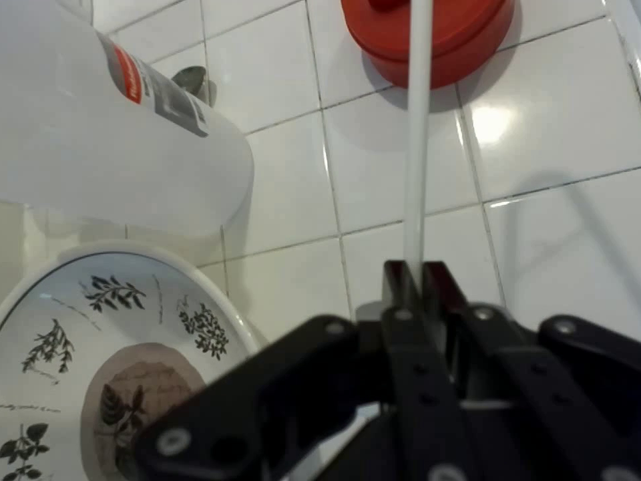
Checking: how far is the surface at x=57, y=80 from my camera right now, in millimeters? 270mm
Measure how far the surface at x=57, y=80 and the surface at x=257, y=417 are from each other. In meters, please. 0.252m
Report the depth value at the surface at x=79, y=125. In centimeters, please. 28.3cm
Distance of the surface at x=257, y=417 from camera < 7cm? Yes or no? no
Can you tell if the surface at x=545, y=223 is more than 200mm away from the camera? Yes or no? yes
